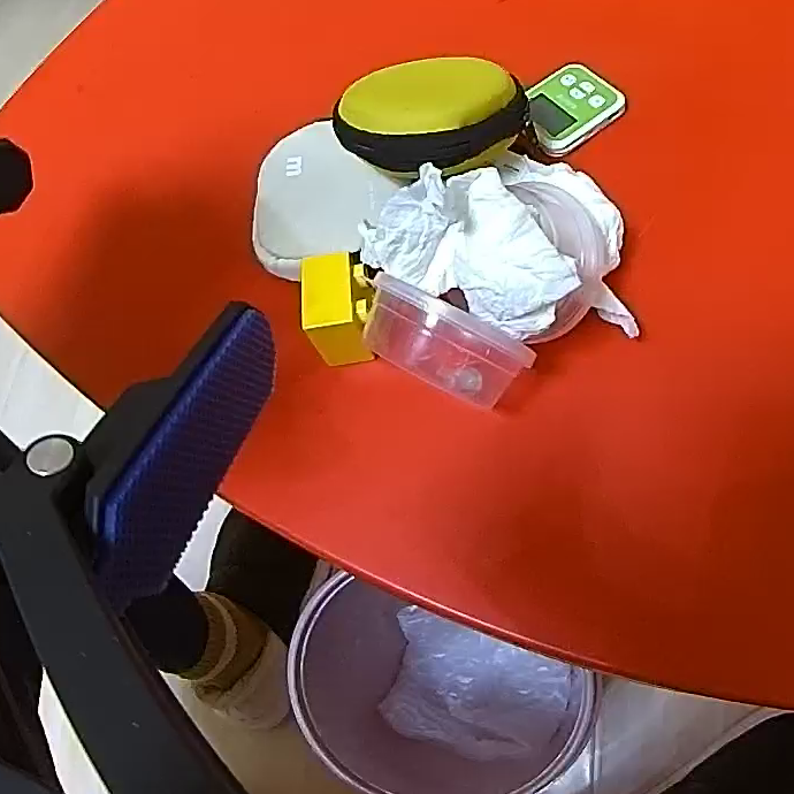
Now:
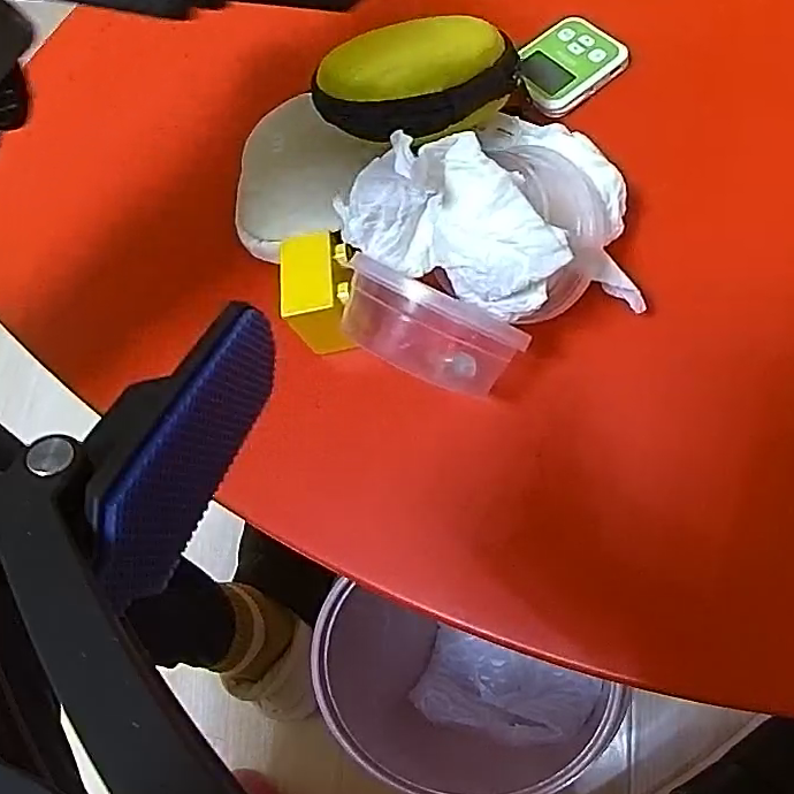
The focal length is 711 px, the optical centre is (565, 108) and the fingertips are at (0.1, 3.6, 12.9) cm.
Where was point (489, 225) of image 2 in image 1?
[507, 251]
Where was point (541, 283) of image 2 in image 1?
[551, 305]
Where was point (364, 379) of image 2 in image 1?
[376, 388]
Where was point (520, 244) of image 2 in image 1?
[536, 270]
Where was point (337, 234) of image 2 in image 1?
[356, 254]
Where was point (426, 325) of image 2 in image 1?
[445, 339]
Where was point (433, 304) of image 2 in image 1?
[452, 320]
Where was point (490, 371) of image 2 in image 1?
[497, 384]
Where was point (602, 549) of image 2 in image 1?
[597, 550]
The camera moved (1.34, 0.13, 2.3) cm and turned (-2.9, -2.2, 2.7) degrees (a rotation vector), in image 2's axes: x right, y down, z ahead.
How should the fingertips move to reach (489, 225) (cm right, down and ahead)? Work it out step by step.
Same point in image 1: (507, 251)
Lens distortion: small
Without the rotation = (507, 251) rotated by (2.9, 2.2, -2.7) degrees = (541, 216)
Disparity in x = 541 − 489 = 52 px
Pixels from centre = 541 − 565 = -24 px
Depth = (focal length × move right − pixels from centre × move ahead) ÷ disparity = (711 × 1.34 − (-24) × 2.3) ÷ 52 = (952.74 − (-55.2)) ÷ 52 = 1007.94 ÷ 52 = 19.4 cm
Right of the camera = (x − centre x) × depth ÷ focal length = (489 − 565) × 19.4 ÷ 711 = -2.1 cm
Down from the camera = (y − centre y) × depth ÷ focal length = (225 − 108) × 19.4 ÷ 711 = 3.2 cm
From the fingertips = (right, down, depth) − fingertips = (-2.1, 3.2, 19.4) − (0.1, 3.6, 12.9) = (-2.2, -0.4, 6.5) cm
If I closed now, would that point be between the fingertips? no
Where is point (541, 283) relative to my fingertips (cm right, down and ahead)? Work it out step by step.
Same point in image 1: (551, 305)
Lens distortion: small
Without the rotation = (551, 305) rotated by (2.9, 2.2, -2.7) degrees = (587, 267)
Disparity in x = 587 − 541 = 46 px
Pixels from centre = 587 − 565 = 22 px
Depth = (focal length × move right − pixels from centre × move ahead) ÷ disparity = (711 × 1.34 − 22 × 2.3) ÷ 46 = (952.74 − 50.6) ÷ 46 = 902.14 ÷ 46 = 19.6 cm
Right of the camera = (x − centre x) × depth ÷ focal length = (541 − 565) × 19.6 ÷ 711 = -0.7 cm
Down from the camera = (y − centre y) × depth ÷ focal length = (283 − 108) × 19.6 ÷ 711 = 4.8 cm
From the fingertips = (right, down, depth) − fingertips = (-0.7, 4.8, 19.6) − (0.1, 3.6, 12.9) = (-0.8, 1.2, 6.7) cm
If I closed now, would that point be between the fingertips? no
